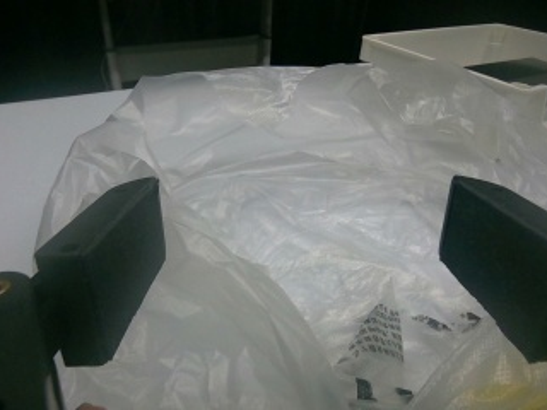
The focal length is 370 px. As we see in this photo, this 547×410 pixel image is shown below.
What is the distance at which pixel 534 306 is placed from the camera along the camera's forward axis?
0.075m

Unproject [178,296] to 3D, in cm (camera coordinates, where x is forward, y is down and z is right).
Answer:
(12.7, 3.1, -3.2)

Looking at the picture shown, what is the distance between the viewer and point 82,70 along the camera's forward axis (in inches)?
64.30

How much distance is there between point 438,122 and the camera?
0.906 ft

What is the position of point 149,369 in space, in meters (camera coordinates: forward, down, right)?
(0.128, 0.057, -0.043)

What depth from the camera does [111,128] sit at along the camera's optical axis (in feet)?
0.672

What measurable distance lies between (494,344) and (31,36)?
73.47 inches

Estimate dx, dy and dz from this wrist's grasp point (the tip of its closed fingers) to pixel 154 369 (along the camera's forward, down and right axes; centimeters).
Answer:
(1.6, 5.5, -5.2)

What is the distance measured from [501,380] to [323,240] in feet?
0.473

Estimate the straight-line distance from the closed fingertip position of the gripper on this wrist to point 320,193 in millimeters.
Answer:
185

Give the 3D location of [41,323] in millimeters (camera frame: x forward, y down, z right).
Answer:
(61, 19, -38)

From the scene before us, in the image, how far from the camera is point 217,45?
1645 mm

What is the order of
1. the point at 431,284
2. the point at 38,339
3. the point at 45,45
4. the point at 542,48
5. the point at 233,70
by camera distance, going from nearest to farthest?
the point at 38,339
the point at 431,284
the point at 233,70
the point at 542,48
the point at 45,45

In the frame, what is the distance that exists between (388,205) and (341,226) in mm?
48

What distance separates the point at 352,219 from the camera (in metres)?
0.273

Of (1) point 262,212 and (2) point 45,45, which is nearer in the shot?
(1) point 262,212

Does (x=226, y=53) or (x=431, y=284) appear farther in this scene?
(x=226, y=53)

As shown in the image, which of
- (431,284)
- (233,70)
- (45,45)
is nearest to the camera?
(431,284)

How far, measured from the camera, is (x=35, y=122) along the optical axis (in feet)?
1.215

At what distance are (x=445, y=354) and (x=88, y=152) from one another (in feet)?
0.643

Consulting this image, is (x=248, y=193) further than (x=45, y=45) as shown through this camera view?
No

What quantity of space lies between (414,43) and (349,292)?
38.6cm

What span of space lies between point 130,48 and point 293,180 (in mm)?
1537

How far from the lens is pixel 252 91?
0.826 feet

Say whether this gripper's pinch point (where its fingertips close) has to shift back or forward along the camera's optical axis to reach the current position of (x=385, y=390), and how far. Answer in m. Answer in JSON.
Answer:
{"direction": "forward", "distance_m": 0.026}

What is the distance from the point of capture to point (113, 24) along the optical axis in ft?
5.189

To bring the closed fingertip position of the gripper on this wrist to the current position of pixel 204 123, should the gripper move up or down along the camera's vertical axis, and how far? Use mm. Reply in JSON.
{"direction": "up", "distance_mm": 59}
